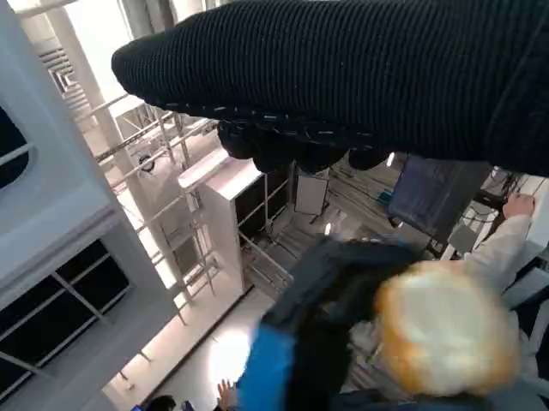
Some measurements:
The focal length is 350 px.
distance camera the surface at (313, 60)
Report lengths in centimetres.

From the lens, the surface at (313, 60) is about 7.6 cm away.

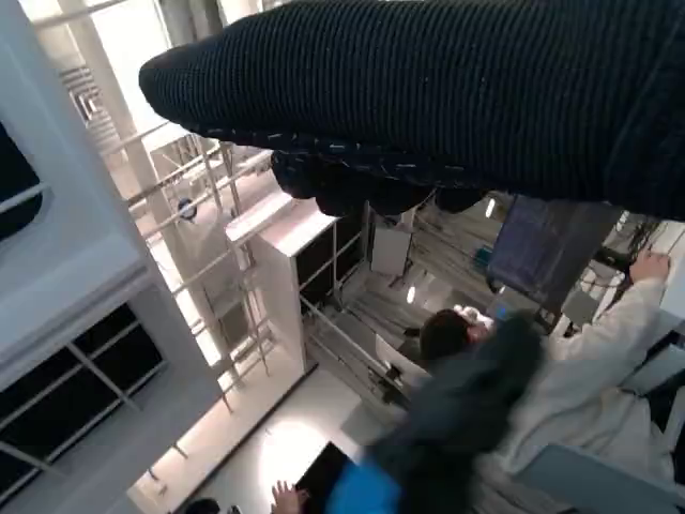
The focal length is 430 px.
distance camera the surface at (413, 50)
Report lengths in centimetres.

From the lens, the surface at (413, 50) is about 6.2 cm away.

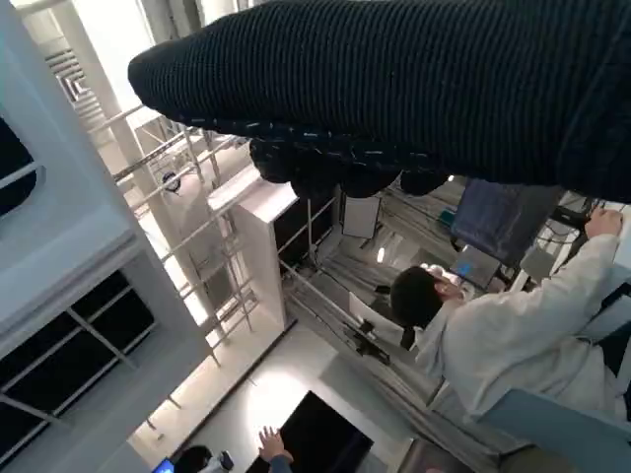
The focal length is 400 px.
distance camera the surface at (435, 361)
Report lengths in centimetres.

From the lens, the surface at (435, 361) is about 118.2 cm away.

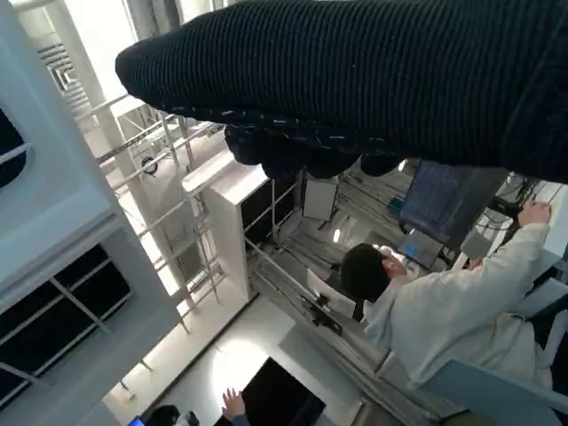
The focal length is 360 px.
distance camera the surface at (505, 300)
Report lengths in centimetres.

From the lens, the surface at (505, 300) is about 93.5 cm away.

